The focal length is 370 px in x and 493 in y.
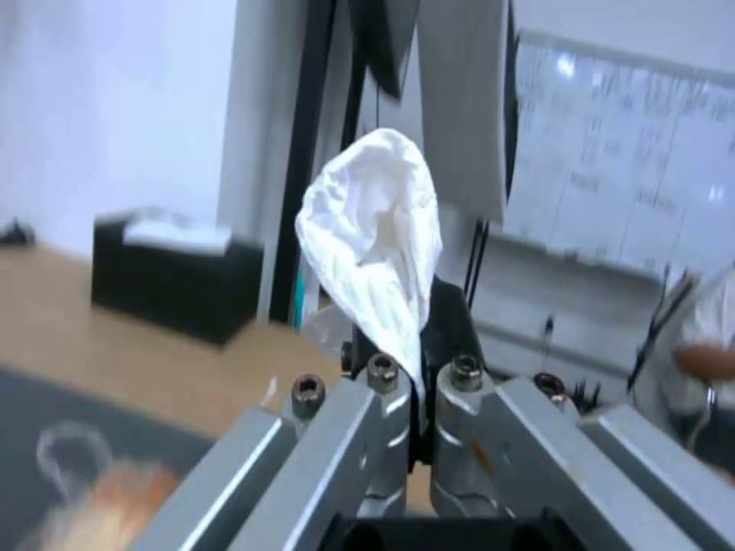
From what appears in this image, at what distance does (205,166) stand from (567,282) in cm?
290.2

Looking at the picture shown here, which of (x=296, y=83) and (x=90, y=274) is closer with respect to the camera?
(x=90, y=274)

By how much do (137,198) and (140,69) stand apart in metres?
0.158

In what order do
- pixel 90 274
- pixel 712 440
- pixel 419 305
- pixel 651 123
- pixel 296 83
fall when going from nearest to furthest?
pixel 419 305 → pixel 90 274 → pixel 296 83 → pixel 712 440 → pixel 651 123

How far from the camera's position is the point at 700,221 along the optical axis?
2565 mm

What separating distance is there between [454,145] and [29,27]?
143.5 cm

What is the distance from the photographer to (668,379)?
5.172ft

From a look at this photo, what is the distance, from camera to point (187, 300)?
507 millimetres

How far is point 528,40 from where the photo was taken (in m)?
2.451

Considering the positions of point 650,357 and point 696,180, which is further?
point 696,180

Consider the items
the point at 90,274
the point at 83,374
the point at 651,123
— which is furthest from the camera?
the point at 651,123

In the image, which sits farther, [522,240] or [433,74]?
[522,240]

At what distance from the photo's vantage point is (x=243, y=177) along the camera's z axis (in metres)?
0.706

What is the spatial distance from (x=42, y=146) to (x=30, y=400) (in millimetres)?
467

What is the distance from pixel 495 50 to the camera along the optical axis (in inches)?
50.85

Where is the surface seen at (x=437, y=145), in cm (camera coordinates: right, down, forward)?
(33.3, -48.8, 180.2)

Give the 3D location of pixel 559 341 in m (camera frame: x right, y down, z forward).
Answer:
(1.525, 0.373, 2.976)

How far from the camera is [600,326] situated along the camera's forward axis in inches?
115.12

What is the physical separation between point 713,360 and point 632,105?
1624 mm

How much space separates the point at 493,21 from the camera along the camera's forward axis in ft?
4.175

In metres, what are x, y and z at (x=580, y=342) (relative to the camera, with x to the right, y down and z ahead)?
(1.691, 0.376, 2.963)

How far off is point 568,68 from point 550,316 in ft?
4.487

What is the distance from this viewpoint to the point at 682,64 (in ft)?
7.931
